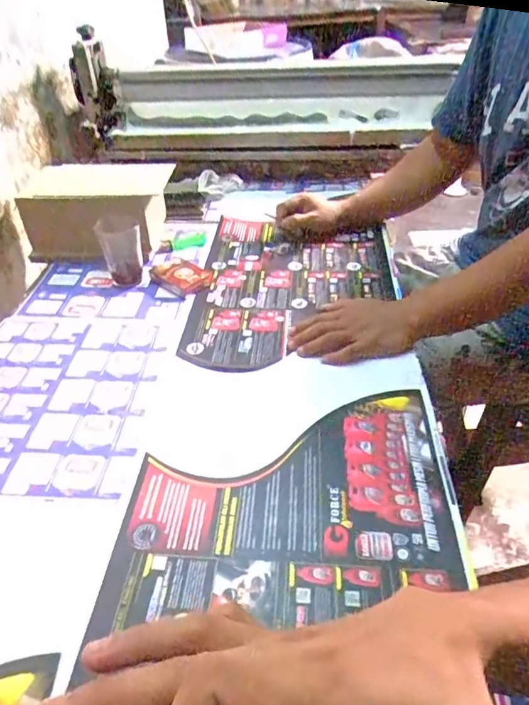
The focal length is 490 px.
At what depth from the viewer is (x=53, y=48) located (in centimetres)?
107.7

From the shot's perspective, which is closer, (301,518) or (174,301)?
(301,518)

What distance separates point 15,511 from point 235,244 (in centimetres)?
56.9

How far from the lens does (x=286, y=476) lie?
1.634ft

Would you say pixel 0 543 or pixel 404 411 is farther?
pixel 404 411

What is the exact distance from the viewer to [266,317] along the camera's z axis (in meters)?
0.72

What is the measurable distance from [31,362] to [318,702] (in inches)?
23.40

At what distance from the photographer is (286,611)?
0.40 metres

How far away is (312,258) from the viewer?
2.786 ft

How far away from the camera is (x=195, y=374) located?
635 millimetres

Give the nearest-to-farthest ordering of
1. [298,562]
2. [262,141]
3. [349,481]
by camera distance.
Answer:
[298,562], [349,481], [262,141]

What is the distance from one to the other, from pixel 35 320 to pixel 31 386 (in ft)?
0.50

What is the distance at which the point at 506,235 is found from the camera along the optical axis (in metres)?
0.79

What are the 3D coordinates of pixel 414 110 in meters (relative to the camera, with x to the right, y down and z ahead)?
(0.359, -0.577, 1.163)

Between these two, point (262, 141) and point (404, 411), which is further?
point (262, 141)

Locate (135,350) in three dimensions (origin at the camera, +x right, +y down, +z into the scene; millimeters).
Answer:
(-177, -2, 668)

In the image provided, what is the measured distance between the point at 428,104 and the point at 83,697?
1282mm

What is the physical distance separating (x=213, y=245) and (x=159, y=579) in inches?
23.19

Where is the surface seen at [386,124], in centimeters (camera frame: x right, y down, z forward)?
(28.1, -52.5, 111.9)

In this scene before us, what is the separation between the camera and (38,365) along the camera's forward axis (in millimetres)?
650

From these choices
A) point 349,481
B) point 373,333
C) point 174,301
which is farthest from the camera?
point 174,301

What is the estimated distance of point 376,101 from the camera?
112.7 cm

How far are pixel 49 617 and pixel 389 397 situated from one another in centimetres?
40.6
